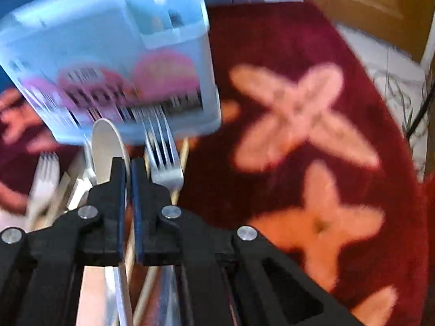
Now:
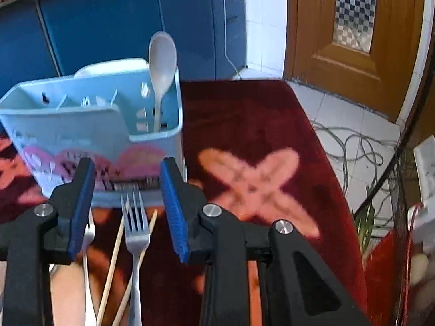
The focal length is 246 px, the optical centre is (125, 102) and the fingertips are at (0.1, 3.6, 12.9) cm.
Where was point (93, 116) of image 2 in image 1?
[94, 22]
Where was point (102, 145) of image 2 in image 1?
[111, 58]
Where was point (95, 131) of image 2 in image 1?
[100, 40]
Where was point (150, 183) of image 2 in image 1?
[177, 106]
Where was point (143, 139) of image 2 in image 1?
[162, 43]
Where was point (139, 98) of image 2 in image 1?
[151, 4]
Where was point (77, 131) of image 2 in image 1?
[77, 44]
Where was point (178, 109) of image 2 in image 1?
[201, 5]
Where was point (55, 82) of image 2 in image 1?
[51, 1]
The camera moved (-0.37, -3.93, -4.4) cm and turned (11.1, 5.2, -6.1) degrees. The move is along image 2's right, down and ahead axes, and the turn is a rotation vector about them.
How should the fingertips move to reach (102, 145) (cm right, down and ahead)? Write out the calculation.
Match in image 1: (111, 58)
Lens distortion: small
Corrected for the turn = (111, 58) rotated by (-11.1, -5.2, 6.1) degrees = (91, 103)
Parallax in y = 103 − 145 = -42 px
Pixels from centre = 103 − 102 = 1 px
Depth = (focal length × move down − pixels from centre × move ahead) ÷ parallax = (246 × (-3.93) − 1 × (-4.4)) ÷ (-42) = (-966.78 − (-4.4)) ÷ (-42) = -962.38 ÷ (-42) = 22.9 cm
Right of the camera = (x − centre x) × depth ÷ focal length = (102 − 125) × 22.9 ÷ 246 = -2.1 cm
Down from the camera = (y − centre y) × depth ÷ focal length = (145 − 102) × 22.9 ÷ 246 = 4.0 cm
From the fingertips = (right, down, depth) − fingertips = (-2.1, 4.0, 22.9) − (0.1, 3.6, 12.9) = (-2.2, 0.4, 10.0) cm
Is that point where the fingertips would close? no
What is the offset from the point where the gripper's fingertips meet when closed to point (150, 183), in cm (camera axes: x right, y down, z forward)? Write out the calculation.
Match in image 1: (177, 106)
Lens distortion: too large to triangulate
Depth by eye ≈ 24.5 cm
Right of the camera ≈ 2.5 cm
Down from the camera ≈ 8.4 cm
From the fingertips = (right, down, depth) − fingertips = (2.5, 8.4, 24.5) − (0.1, 3.6, 12.9) = (2.4, 4.8, 11.6) cm
Is that point where the fingertips would close? no
